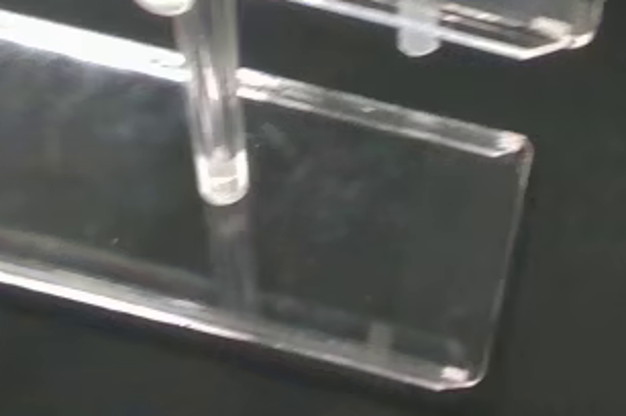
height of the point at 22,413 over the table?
It's 0.00 metres up.
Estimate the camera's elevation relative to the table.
It's 0.38 metres up.
